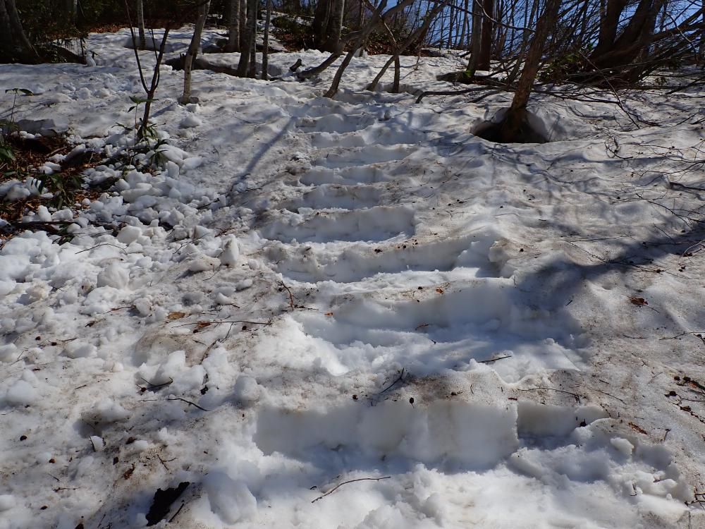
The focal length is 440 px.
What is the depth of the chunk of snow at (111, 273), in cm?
272.1
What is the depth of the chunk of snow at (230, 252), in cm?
295.1
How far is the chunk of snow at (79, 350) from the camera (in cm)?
217.0
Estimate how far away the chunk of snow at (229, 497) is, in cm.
149.6
